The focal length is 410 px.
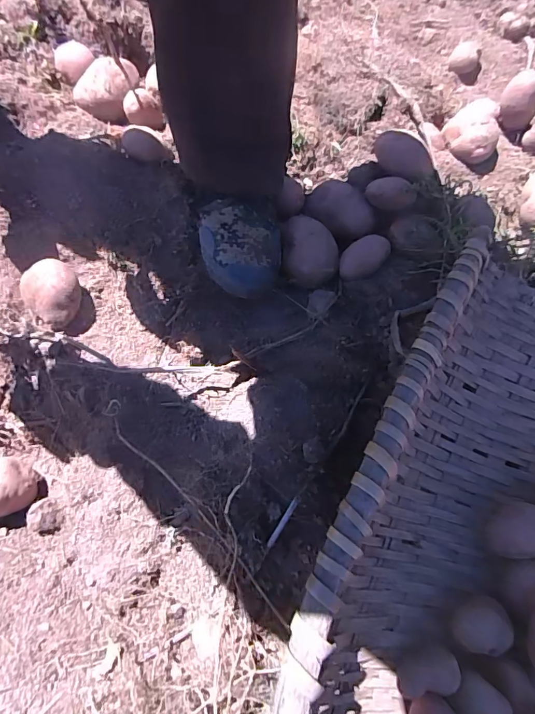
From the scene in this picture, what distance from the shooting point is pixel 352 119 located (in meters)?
0.516

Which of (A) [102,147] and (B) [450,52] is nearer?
(A) [102,147]

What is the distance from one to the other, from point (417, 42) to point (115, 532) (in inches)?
32.43

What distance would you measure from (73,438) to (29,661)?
0.620 ft

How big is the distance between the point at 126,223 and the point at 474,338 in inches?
15.46

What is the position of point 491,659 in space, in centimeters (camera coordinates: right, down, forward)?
(16.3, 21.9, 29.7)

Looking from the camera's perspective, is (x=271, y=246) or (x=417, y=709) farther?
(x=271, y=246)

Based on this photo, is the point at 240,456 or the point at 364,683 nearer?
the point at 364,683

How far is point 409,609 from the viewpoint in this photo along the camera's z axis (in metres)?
0.300

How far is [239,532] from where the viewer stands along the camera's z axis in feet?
1.165

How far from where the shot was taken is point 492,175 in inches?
20.52

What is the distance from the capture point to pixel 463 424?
0.340 m

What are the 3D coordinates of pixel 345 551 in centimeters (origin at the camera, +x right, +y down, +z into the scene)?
(4.3, 10.8, 22.7)

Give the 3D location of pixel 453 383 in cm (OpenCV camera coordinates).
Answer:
(15.4, 2.2, 33.8)

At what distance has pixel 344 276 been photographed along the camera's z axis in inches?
18.49

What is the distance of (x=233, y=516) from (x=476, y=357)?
0.249 metres

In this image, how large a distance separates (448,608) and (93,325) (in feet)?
1.433

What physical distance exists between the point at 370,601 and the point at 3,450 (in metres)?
0.405

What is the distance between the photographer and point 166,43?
14.05 inches

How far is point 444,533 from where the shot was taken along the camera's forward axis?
325mm

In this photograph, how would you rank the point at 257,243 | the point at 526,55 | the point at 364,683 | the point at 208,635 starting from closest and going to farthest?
the point at 364,683 < the point at 208,635 < the point at 257,243 < the point at 526,55

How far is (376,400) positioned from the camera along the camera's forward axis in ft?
1.395

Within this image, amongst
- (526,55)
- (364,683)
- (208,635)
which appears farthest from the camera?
(526,55)
